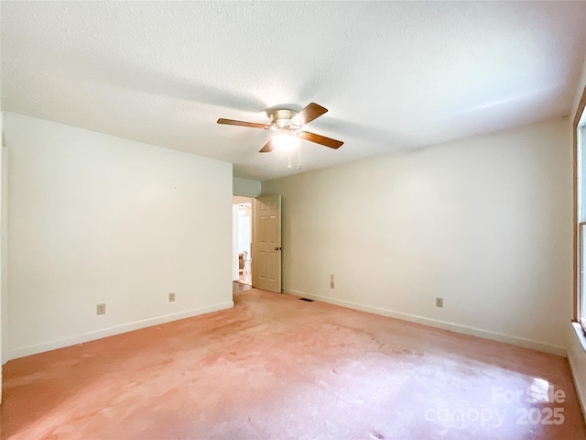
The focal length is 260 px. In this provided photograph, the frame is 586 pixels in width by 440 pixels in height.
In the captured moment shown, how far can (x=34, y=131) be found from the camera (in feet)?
8.83

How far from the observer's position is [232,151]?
373 centimetres

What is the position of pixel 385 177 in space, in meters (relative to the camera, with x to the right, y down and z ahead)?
(1.38, -0.64, 3.94)

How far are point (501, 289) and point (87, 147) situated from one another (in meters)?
4.94

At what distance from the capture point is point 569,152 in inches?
101

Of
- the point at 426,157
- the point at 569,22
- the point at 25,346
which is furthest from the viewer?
the point at 426,157

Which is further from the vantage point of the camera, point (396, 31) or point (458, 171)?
point (458, 171)

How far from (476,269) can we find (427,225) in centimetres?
75

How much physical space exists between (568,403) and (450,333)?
4.38ft

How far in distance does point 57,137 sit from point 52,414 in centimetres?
260

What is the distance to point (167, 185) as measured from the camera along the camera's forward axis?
3686 millimetres

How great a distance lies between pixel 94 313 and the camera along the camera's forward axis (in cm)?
303

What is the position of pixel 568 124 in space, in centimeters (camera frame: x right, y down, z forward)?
(269, -94, 258)

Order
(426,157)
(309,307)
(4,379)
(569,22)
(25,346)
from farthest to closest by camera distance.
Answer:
(309,307)
(426,157)
(25,346)
(4,379)
(569,22)

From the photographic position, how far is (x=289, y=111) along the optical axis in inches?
93.6

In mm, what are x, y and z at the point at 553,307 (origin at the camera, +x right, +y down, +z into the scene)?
(2622, 880, 2654)

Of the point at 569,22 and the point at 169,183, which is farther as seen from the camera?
the point at 169,183

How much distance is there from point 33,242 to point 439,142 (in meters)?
4.71

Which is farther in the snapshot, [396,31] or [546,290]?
[546,290]

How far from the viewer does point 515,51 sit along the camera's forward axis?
167cm

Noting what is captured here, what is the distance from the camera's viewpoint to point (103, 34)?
60.5 inches

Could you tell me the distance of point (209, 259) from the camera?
4125 millimetres

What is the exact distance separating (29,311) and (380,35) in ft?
12.7
